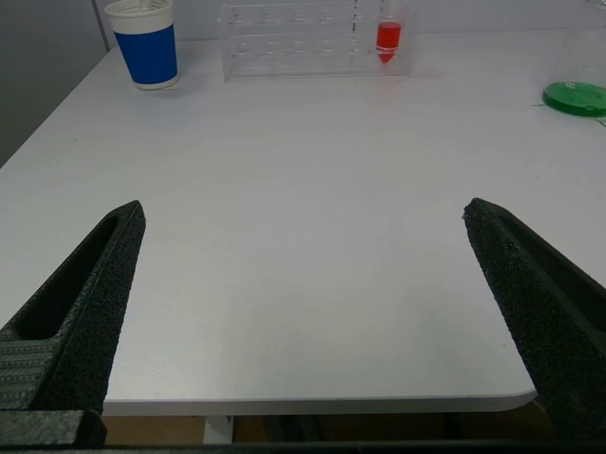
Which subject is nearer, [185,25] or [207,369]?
[207,369]

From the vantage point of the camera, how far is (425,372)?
0.731 feet

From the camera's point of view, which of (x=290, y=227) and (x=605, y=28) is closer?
(x=290, y=227)

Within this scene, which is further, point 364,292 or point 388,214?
point 388,214

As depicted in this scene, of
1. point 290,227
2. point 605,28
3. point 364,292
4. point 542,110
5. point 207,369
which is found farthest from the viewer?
point 542,110

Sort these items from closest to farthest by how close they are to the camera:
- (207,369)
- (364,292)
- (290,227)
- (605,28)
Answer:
(207,369) → (364,292) → (290,227) → (605,28)

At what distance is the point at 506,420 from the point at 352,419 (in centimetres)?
8.8

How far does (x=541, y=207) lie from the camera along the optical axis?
0.324 metres

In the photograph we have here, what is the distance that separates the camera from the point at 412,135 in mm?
405

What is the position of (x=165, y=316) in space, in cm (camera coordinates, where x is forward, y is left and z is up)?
(24.9, 8.6, -5.6)

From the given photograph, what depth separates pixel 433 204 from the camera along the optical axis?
1.075ft

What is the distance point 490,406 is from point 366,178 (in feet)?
0.649

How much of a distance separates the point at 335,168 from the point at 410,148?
0.257 feet

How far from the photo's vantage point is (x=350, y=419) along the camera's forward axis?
9.26 inches

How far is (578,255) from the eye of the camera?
28.8 cm

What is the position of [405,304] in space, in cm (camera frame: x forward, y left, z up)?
(25.6, -6.3, -4.8)

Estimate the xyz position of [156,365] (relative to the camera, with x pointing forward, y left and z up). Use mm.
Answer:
(225, 83, -78)

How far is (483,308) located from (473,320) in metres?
0.011

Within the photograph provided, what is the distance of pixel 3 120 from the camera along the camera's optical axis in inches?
33.40

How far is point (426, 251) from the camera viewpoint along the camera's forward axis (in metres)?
0.290

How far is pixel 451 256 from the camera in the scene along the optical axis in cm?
28.6

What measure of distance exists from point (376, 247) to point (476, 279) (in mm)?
67

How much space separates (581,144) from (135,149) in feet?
1.386
